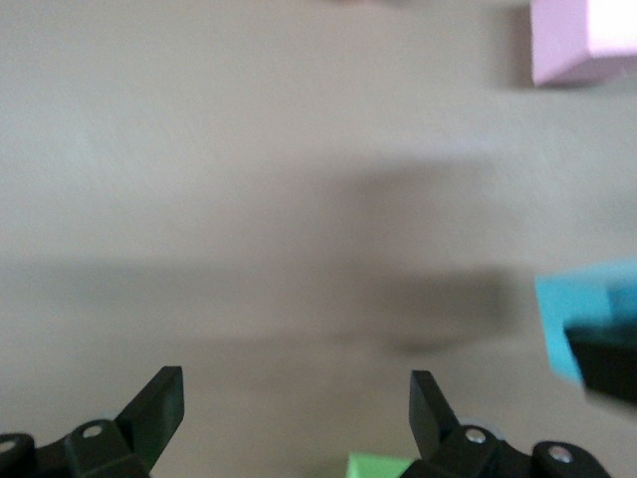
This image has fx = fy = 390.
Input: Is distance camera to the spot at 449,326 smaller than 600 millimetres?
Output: Yes
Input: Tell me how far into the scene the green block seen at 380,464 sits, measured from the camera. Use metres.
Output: ~0.304 metres
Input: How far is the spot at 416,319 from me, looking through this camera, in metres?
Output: ~0.303 metres
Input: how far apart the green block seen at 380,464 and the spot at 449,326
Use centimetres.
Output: ~12.3 centimetres
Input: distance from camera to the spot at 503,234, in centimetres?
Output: ~30.0 centimetres
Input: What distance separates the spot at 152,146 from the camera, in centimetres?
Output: ~29.0 centimetres
